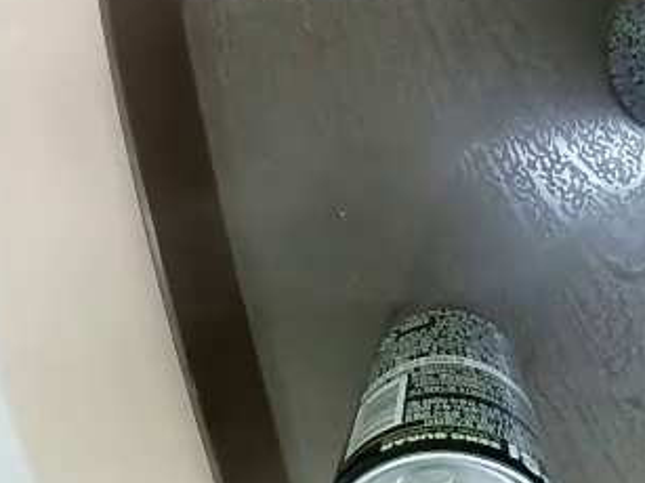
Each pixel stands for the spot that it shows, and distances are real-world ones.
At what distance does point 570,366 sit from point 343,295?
8.3 cm

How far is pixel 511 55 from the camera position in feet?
0.776

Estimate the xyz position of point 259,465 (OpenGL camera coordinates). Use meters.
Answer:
(-0.024, -0.081, -0.269)

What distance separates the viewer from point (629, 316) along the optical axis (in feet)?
0.806

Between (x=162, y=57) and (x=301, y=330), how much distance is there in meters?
0.104

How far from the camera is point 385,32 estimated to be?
0.241m

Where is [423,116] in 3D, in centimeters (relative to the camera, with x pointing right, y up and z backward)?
(3.2, 4.1, -24.4)

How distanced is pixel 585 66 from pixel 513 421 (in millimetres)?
127

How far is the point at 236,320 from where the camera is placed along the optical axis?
262 millimetres

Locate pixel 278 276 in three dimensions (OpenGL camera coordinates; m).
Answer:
(-0.015, -0.012, -0.260)

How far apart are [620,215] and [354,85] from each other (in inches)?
3.88

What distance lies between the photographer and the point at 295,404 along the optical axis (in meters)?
0.268

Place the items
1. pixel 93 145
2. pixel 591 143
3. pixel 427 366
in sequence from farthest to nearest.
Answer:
1. pixel 93 145
2. pixel 591 143
3. pixel 427 366

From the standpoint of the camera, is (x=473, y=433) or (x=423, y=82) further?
(x=423, y=82)

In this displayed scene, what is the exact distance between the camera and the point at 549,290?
248 mm

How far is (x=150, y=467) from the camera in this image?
28.2cm

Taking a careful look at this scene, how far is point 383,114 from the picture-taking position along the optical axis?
9.67 inches

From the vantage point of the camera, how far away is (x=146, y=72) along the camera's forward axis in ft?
0.794

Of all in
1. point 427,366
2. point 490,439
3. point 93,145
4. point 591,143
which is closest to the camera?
point 490,439

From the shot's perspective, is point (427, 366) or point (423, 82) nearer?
point (427, 366)

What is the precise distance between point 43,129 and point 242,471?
143mm

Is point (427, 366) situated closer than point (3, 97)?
Yes

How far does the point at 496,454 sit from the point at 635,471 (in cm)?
14.7
